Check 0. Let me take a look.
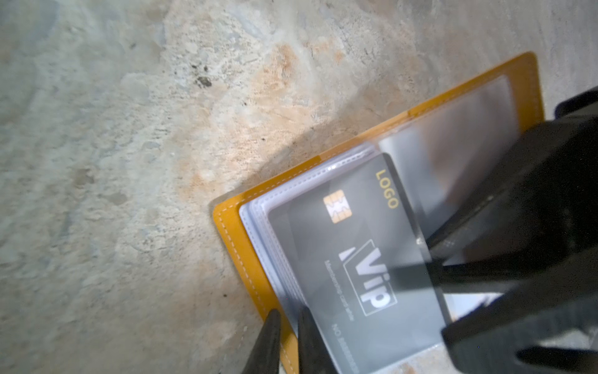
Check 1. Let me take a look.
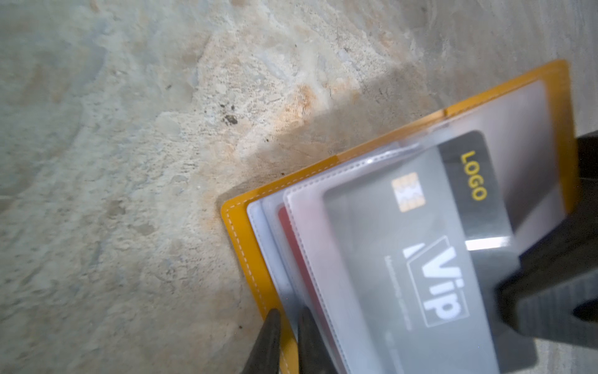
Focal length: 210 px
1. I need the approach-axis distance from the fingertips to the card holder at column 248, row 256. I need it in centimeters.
1.3 centimetres.
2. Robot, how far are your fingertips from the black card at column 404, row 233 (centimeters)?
6.1 centimetres.
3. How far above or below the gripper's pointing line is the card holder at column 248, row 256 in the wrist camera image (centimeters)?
Up: 2.3 centimetres.
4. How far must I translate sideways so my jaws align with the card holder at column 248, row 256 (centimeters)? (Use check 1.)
Left: 1.7 centimetres.
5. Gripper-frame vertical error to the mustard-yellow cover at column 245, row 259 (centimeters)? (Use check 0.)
Up: 2.4 centimetres.
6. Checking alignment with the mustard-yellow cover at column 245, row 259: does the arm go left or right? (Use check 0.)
Left.
